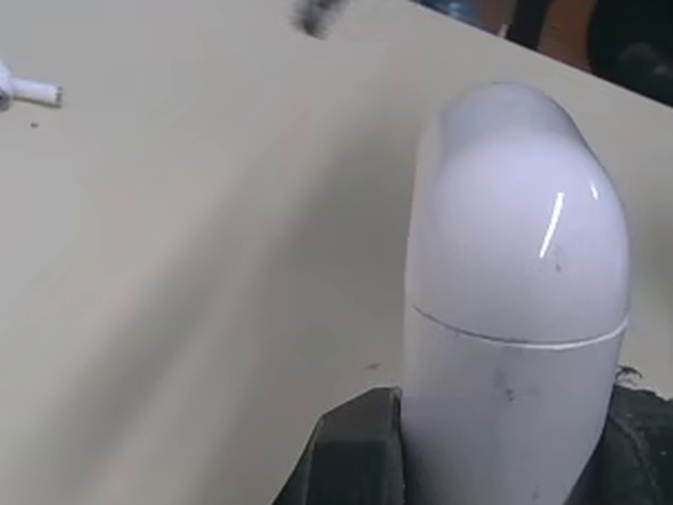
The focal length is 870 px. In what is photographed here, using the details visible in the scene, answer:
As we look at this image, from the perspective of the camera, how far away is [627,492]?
0.232ft

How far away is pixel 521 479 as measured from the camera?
0.247ft

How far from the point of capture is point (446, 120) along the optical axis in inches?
3.34

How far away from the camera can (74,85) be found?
33.8 centimetres

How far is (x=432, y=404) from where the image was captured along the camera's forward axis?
0.077m

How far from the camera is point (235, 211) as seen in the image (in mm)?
292

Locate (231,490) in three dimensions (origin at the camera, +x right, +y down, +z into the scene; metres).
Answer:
(-0.023, 0.051, 0.187)

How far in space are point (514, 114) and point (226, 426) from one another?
141 mm

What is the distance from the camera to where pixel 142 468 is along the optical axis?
18.6 cm

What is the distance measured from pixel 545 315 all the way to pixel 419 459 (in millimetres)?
20

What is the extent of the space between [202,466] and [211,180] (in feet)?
0.445

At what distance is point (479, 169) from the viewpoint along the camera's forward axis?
0.074 metres

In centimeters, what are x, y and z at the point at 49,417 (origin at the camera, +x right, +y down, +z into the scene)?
(-6.2, 3.6, 19.2)

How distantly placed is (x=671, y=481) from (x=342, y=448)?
28 millimetres

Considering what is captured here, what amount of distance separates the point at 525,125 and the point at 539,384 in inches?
0.92

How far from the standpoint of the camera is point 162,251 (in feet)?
0.852

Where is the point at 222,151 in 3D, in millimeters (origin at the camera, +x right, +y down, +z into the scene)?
(-40, -36, 326)
